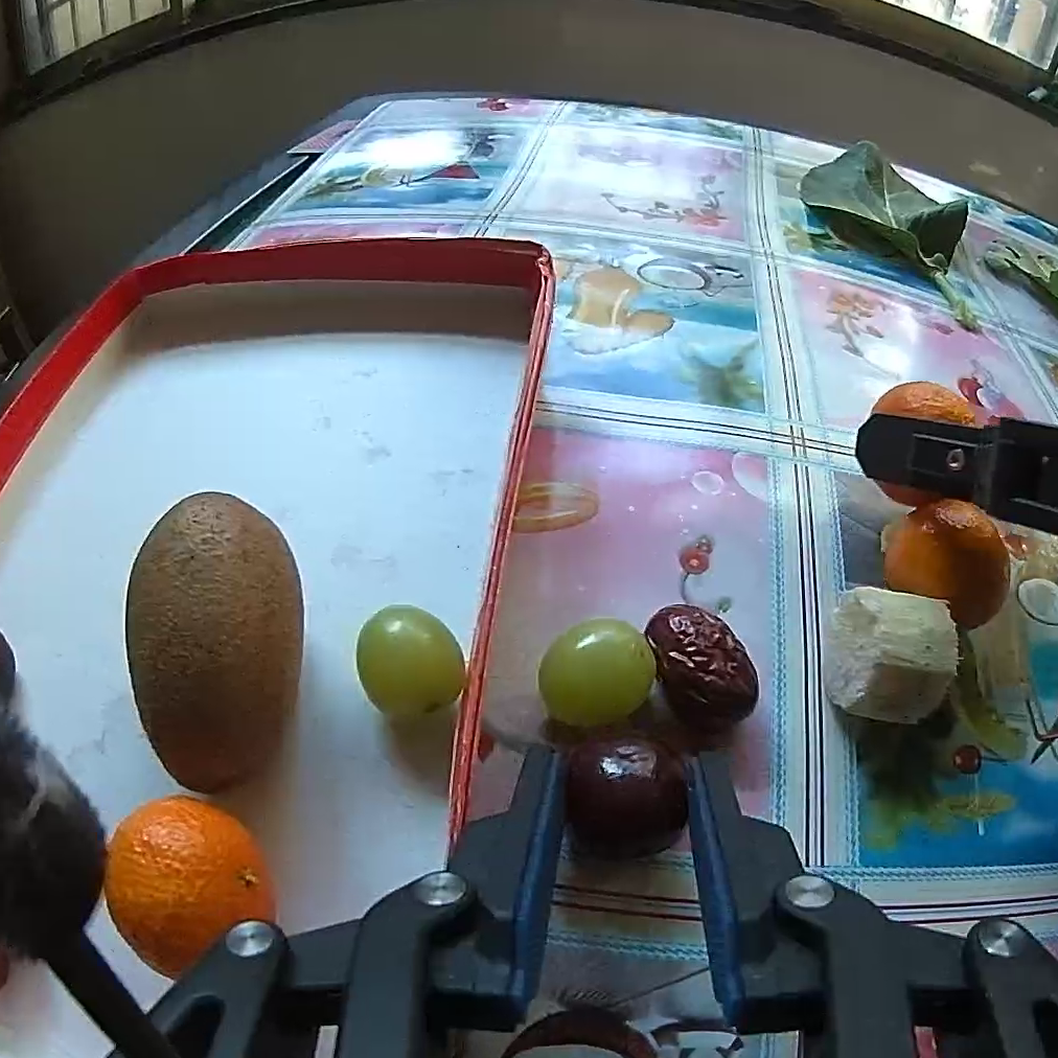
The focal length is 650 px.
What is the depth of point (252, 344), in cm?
20.3
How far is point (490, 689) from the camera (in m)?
0.147
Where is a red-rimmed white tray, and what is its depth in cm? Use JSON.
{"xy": [357, 388], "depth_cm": 19.3}
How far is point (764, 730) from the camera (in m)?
0.149
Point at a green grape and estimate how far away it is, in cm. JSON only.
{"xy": [600, 667], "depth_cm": 13.3}
